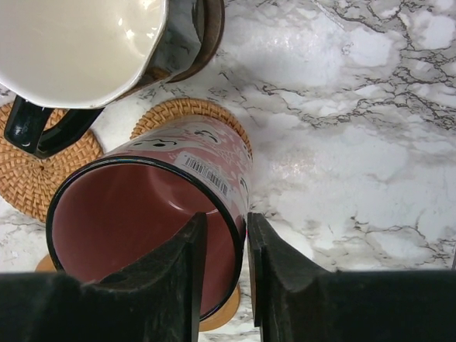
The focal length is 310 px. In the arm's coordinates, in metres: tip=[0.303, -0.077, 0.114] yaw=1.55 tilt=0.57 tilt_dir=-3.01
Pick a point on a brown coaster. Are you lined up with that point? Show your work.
Brown coaster: at (225, 317)
Where the gripper would land: (242, 163)
Offset right in the image ~ -0.016 m
Offset up in the image ~ -0.153 m
Image right, in the arm's axes = (cos(yaw), sin(yaw)) = (cos(1.55), sin(1.55)) = (0.021, 1.000)
Image up, in the arm's axes = (-sin(yaw), cos(yaw)) = (-1.000, 0.021)
Move = offset right * image right + offset up * image up = -0.016 * (0.021, 1.000) + (-0.153) * (-1.000, 0.021) = (0.153, -0.019) m
Target = tip + move = (0.303, -0.077) + (0.153, -0.019) = (0.456, -0.096) m
Length of the move = sqrt(0.153**2 + (-0.019)**2) = 0.154 m
Lined up (within 0.02 m)? 0.154 >= 0.02, so no
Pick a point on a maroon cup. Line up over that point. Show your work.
Maroon cup: at (123, 205)
Where the gripper would land: (242, 163)
Offset right in the image ~ -0.069 m
Offset up in the image ~ -0.010 m
Image right, in the arm's axes = (cos(yaw), sin(yaw)) = (cos(1.55), sin(1.55)) = (0.021, 1.000)
Image up, in the arm's axes = (-sin(yaw), cos(yaw)) = (-1.000, 0.021)
Move = offset right * image right + offset up * image up = -0.069 * (0.021, 1.000) + (-0.010) * (-1.000, 0.021) = (0.009, -0.069) m
Target = tip + move = (0.303, -0.077) + (0.009, -0.069) = (0.312, -0.146) m
Length of the move = sqrt(0.009**2 + (-0.069)**2) = 0.070 m
Lined up to begin with (within 0.02 m)? 0.070 >= 0.02, so no
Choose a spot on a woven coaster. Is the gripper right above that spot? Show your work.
Woven coaster: at (26, 181)
Where the gripper would land: (242, 163)
Offset right in the image ~ -0.186 m
Offset up in the image ~ -0.020 m
Image right, in the arm's axes = (cos(yaw), sin(yaw)) = (cos(1.55), sin(1.55)) = (0.021, 1.000)
Image up, in the arm's axes = (-sin(yaw), cos(yaw)) = (-1.000, 0.021)
Move = offset right * image right + offset up * image up = -0.186 * (0.021, 1.000) + (-0.020) * (-1.000, 0.021) = (0.016, -0.186) m
Target = tip + move = (0.303, -0.077) + (0.016, -0.186) = (0.319, -0.263) m
Length of the move = sqrt(0.016**2 + (-0.186)**2) = 0.187 m
Lined up (within 0.02 m)? 0.187 >= 0.02, so no
